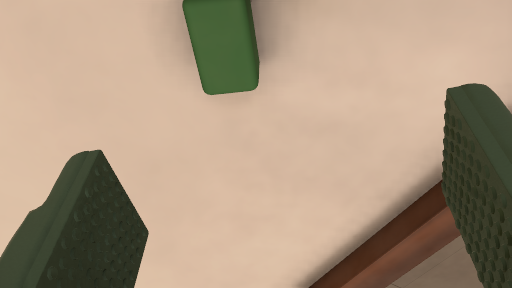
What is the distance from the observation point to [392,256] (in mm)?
426

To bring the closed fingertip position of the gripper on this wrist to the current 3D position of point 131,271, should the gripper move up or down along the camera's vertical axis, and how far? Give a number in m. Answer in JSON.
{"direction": "down", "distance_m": 0.030}

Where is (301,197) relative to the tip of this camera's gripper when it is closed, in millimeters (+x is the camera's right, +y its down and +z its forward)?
(37, 43, 291)

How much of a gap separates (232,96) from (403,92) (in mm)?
135

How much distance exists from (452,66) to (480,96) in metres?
0.250

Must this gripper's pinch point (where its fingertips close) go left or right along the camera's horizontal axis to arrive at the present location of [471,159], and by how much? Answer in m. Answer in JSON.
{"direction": "right", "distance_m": 0.043}

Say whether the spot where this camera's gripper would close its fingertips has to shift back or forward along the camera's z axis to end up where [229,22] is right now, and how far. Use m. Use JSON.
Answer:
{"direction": "forward", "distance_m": 0.142}

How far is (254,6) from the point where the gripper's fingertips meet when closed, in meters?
0.204

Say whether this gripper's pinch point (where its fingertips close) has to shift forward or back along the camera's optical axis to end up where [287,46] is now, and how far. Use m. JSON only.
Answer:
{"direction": "forward", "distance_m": 0.194}

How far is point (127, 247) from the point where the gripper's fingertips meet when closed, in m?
0.050

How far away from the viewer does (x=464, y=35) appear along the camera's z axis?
12.44 inches

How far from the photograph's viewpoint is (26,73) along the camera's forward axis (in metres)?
0.345

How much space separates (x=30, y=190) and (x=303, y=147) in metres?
0.266

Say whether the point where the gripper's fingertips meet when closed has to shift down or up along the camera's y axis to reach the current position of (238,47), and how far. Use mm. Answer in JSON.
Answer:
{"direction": "up", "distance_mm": 70}

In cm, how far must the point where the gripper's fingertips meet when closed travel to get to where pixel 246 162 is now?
26.6

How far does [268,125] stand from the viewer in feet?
1.214

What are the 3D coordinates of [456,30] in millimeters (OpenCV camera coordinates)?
(143, -81, 314)

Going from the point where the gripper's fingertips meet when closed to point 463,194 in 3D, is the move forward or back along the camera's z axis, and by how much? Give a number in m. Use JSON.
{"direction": "back", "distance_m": 0.021}

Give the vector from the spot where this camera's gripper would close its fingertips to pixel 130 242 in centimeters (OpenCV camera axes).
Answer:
(-4.5, 2.2, 0.4)

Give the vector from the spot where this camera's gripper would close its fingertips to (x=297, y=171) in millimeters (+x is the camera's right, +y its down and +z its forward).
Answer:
(32, 17, 270)
